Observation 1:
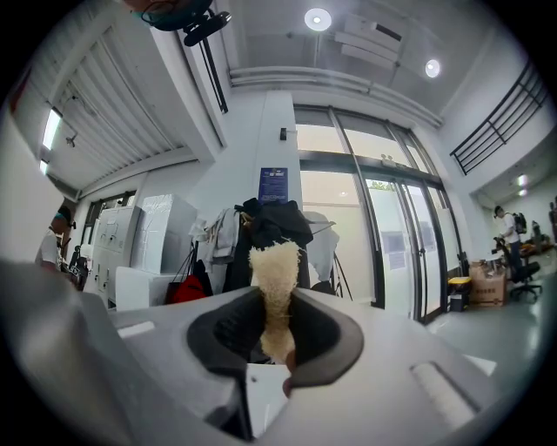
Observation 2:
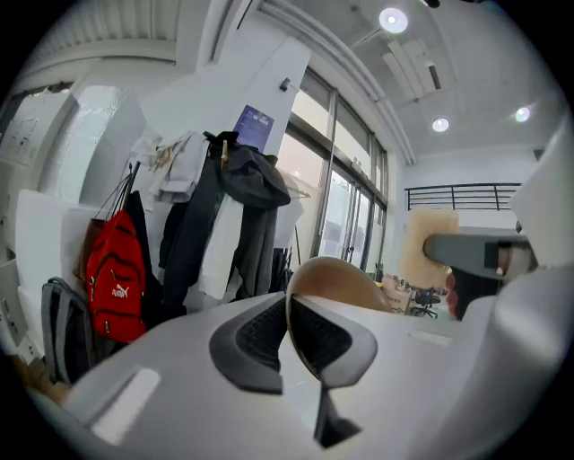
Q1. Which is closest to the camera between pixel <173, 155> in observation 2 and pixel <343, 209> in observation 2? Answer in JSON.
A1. {"estimate": "pixel <173, 155> in observation 2"}

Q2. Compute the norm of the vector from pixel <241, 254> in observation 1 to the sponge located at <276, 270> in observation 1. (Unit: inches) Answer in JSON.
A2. {"estimate_in": 28.6}

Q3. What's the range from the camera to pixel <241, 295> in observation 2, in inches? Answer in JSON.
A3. {"estimate_in": 28.7}

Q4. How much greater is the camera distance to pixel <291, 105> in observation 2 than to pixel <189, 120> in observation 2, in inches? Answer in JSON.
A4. {"estimate_in": 18.3}

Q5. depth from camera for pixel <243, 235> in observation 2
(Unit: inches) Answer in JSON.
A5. {"estimate_in": 27.2}

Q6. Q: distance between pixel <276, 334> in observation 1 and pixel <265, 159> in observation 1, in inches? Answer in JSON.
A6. {"estimate_in": 64.5}

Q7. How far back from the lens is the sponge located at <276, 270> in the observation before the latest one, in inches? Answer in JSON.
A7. {"estimate_in": 3.6}

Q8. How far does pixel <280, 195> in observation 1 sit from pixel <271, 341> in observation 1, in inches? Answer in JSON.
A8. {"estimate_in": 50.6}

